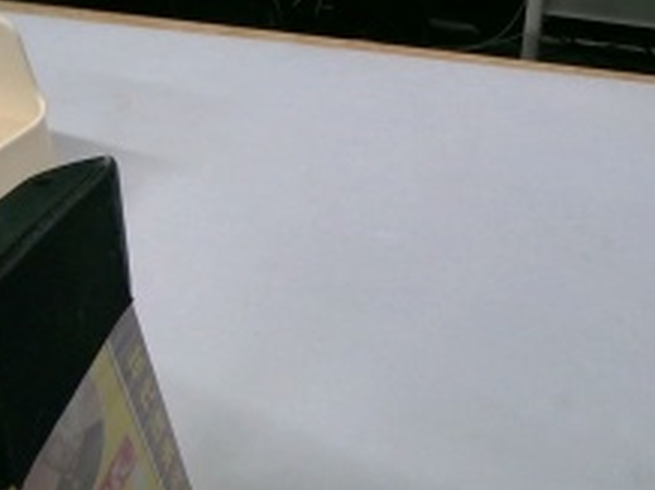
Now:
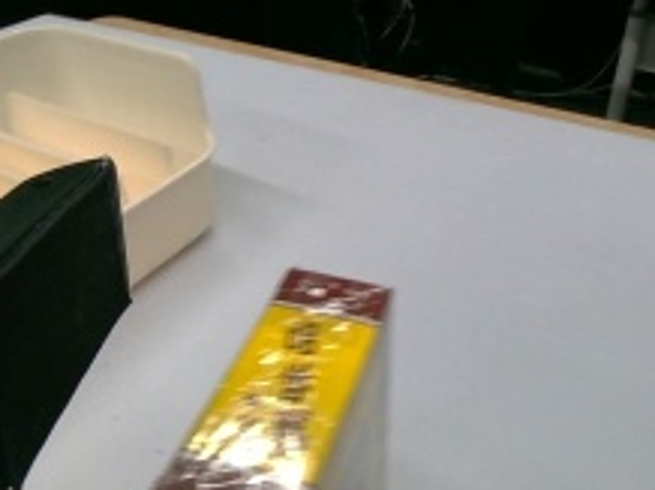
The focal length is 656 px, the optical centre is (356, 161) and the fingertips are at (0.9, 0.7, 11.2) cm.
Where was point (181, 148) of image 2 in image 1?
[5, 117]
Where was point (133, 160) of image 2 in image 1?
out of view
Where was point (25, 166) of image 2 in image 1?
out of view
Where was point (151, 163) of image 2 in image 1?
out of view
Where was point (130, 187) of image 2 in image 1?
out of view
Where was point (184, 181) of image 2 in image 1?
[10, 152]
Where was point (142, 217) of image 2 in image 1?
out of view
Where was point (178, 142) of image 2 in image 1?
[2, 111]
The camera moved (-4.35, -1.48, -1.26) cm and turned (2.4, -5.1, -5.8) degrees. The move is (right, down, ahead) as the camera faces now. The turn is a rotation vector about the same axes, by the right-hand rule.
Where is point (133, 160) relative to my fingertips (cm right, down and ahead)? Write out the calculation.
In image 1: out of view, so can't triangulate
Depth by eye ≈ 32.6 cm
Right of the camera = (x - centre x) × depth / focal length = (133 - 356) × 32.6 / 656 = -11.1 cm
Down from the camera = (y - centre y) × depth / focal length = (160 - 161) × 32.6 / 656 = 0.0 cm
Offset = (right, down, depth) - fingertips = (-11.1, 0.0, 32.6) - (0.9, 0.7, 11.2) = (-12.0, -0.7, 21.4) cm
Between the fingers? no
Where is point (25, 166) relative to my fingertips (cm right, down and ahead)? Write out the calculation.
In image 1: out of view, so can't triangulate
Depth by eye ≈ 31.9 cm
Right of the camera = (x - centre x) × depth / focal length = (25 - 356) × 31.9 / 656 = -16.1 cm
Down from the camera = (y - centre y) × depth / focal length = (166 - 161) × 31.9 / 656 = 0.2 cm
Offset = (right, down, depth) - fingertips = (-16.1, 0.2, 31.9) - (0.9, 0.7, 11.2) = (-17.0, -0.5, 20.7) cm
Between the fingers? no
